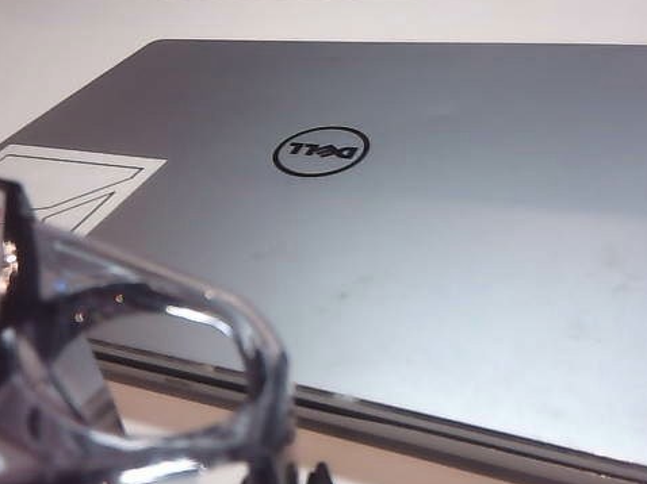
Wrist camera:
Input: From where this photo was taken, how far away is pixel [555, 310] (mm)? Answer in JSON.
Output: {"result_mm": 167}
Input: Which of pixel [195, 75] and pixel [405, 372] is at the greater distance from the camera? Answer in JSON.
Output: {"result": "pixel [195, 75]"}
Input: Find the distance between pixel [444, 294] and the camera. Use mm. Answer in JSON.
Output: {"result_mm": 178}
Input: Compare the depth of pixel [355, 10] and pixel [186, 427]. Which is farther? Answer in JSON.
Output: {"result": "pixel [355, 10]"}
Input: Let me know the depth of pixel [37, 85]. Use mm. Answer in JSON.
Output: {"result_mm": 417}
